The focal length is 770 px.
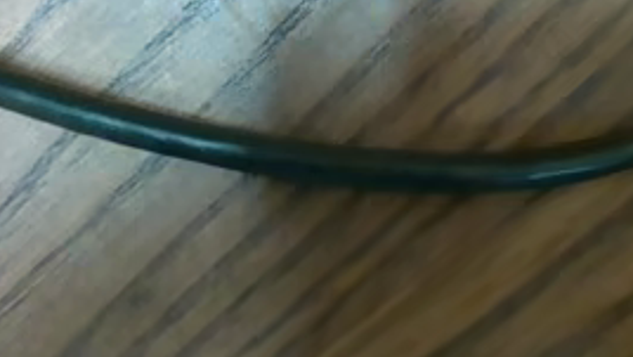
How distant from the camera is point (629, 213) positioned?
0.090 metres

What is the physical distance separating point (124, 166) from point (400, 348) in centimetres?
4.1

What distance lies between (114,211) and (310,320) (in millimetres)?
28

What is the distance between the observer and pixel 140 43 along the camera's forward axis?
9.4 centimetres

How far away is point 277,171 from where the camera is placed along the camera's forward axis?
9.3cm

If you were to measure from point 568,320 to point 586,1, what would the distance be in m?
0.039

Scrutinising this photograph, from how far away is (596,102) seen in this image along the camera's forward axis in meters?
0.088

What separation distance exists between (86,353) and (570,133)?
0.219ft

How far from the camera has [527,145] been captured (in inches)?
3.55

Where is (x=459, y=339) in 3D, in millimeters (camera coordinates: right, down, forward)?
(18, 20, 95)

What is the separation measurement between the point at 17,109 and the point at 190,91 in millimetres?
21

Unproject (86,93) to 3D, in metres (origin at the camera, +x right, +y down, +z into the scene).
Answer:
(-0.027, -0.010, 0.096)

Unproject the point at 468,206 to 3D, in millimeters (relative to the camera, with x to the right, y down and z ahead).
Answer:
(19, 3, 92)

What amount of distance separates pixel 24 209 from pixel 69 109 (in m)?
0.014

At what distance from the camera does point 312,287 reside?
0.316 feet

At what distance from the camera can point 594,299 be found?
0.092 m

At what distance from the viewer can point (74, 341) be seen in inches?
3.99

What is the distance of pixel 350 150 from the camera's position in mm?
93
